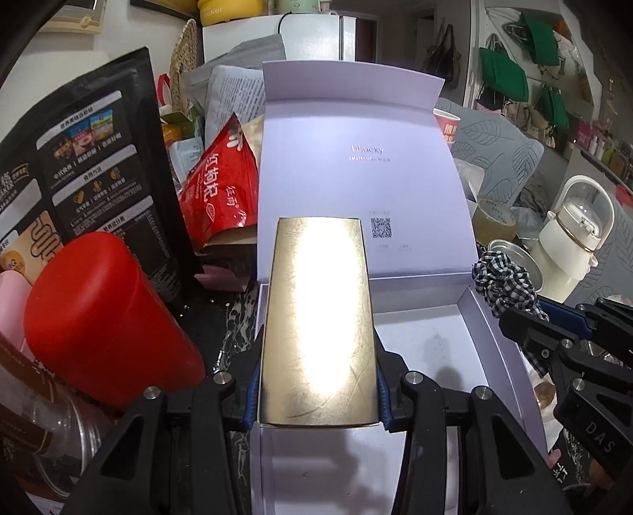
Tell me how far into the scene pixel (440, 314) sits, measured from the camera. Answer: 24.0 cm
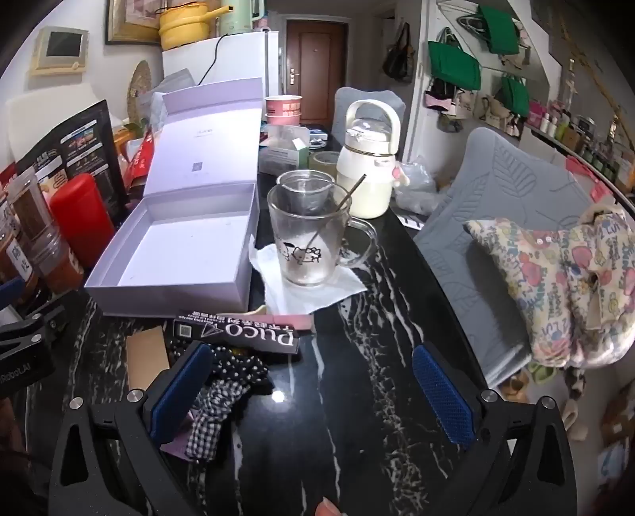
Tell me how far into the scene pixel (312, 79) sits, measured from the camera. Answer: 286.8 cm
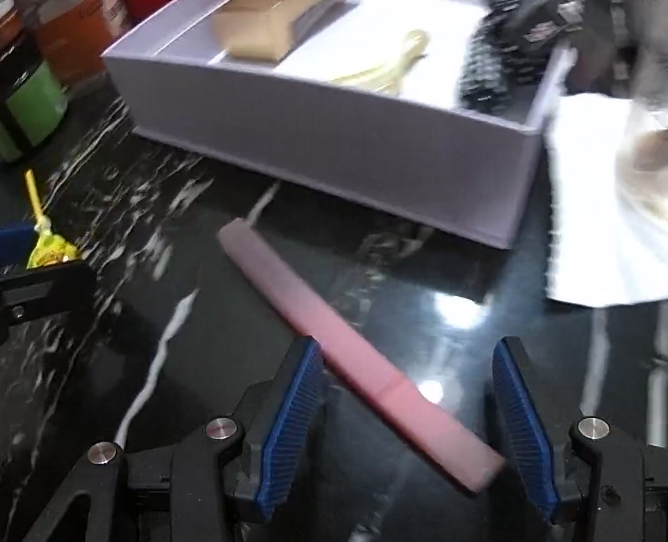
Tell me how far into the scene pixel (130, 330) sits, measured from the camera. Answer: 16.4 cm
